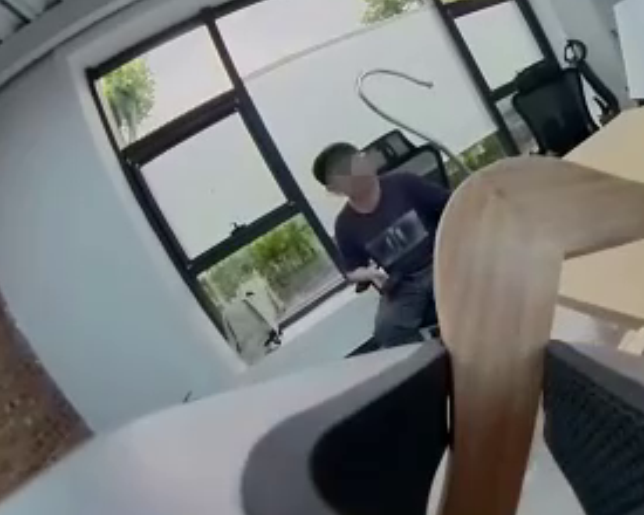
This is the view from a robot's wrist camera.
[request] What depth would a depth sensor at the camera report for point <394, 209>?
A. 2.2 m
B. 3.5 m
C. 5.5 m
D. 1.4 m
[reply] D
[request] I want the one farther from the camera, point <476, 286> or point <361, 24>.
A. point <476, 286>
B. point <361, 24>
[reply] B
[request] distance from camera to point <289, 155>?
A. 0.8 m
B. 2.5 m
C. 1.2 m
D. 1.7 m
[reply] B
